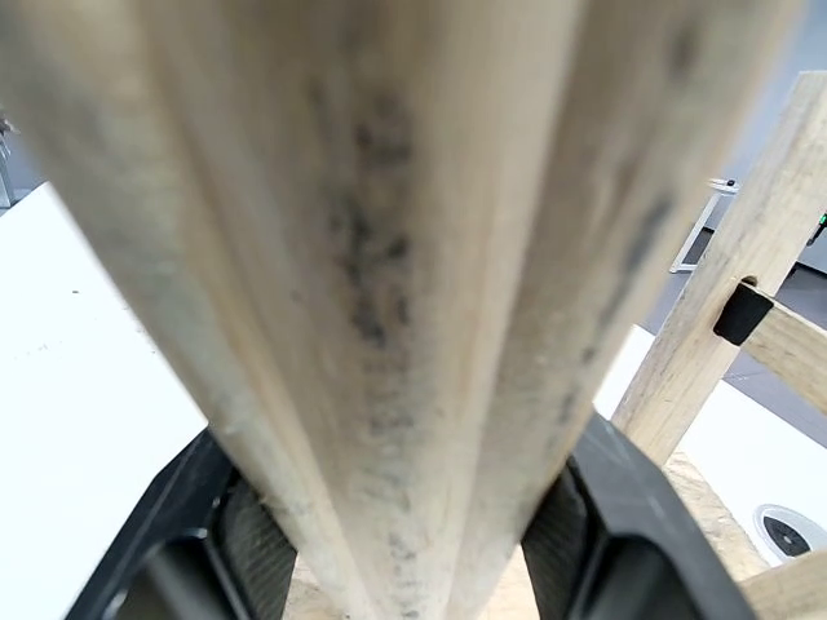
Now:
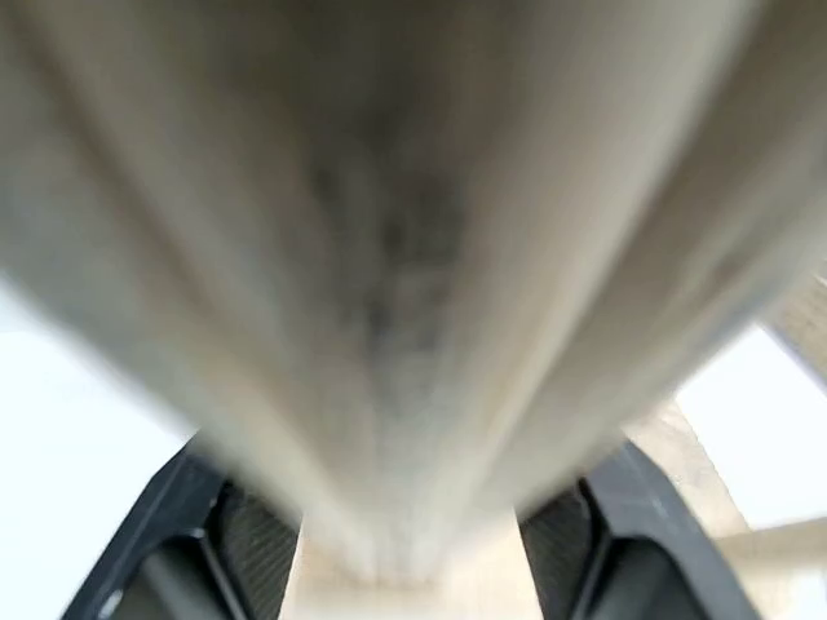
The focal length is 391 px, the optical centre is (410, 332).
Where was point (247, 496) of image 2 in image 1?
on the gripper
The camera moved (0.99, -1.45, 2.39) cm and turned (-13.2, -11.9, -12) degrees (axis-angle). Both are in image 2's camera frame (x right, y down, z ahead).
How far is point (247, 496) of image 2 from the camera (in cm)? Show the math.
In image 1: it moves with the camera, so can't triangulate
Depth ≈ 6.4 cm
